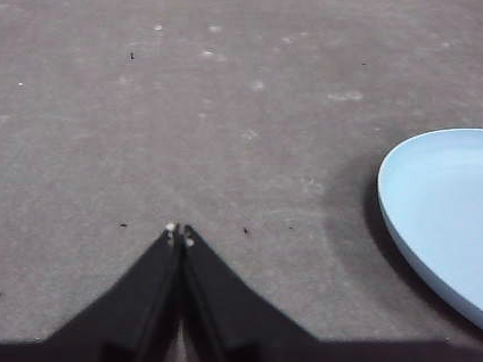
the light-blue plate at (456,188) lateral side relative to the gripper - right
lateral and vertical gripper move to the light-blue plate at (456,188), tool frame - right: 18.6 centimetres, then down: 8.2 centimetres
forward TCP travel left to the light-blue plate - 20.2 centimetres
